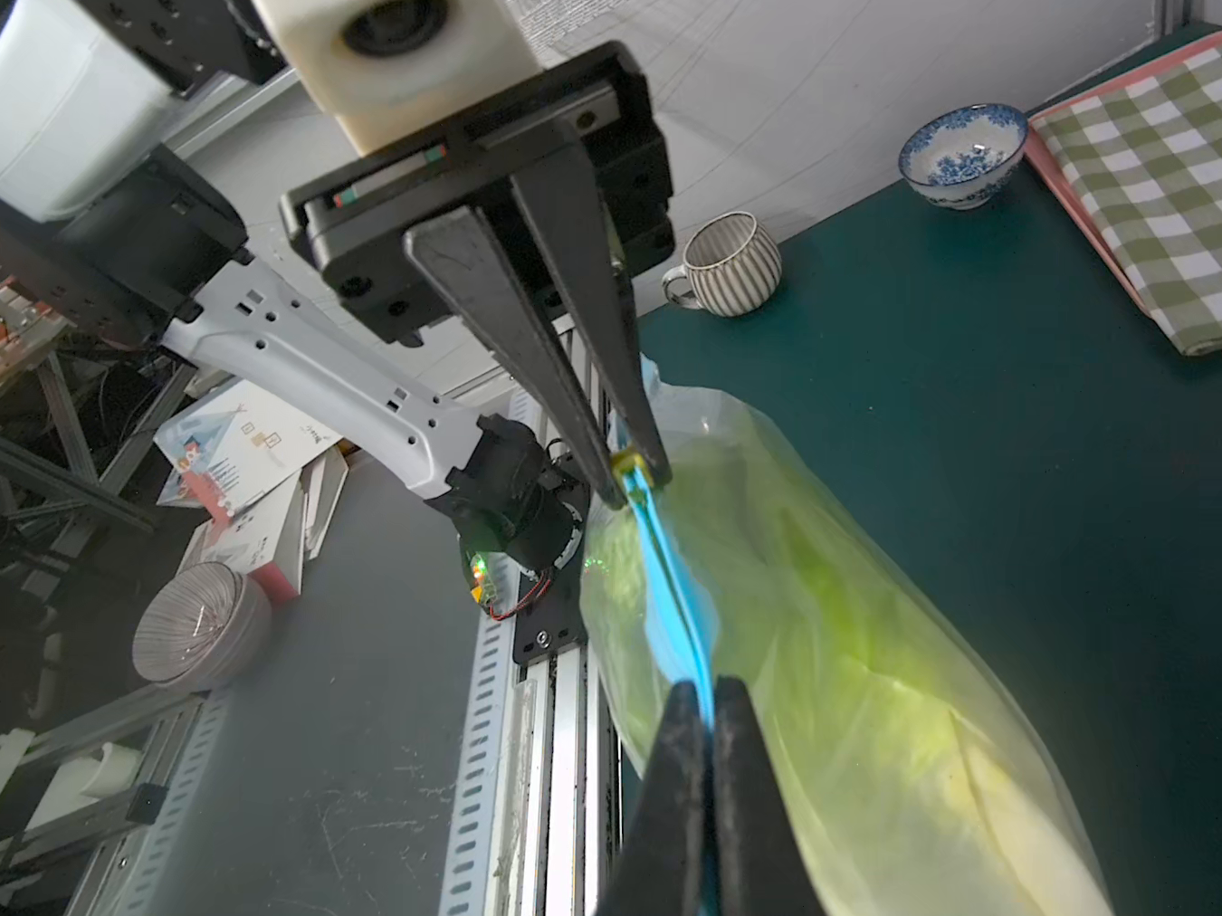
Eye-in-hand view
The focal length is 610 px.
Input: Estimate, in the real 3D scene, the distance from the striped mug at pixel x=729, y=269 to the blue-and-white bowl at pixel x=977, y=167. Roughly is fine.
Output: About 27 centimetres
Input: how wide the blue-and-white bowl at pixel x=977, y=167 is? Roughly is fine.
Output: About 13 centimetres
Input: How much jaw opening does the striped mug at pixel x=729, y=269 require? Roughly is fine.
Output: About 11 centimetres
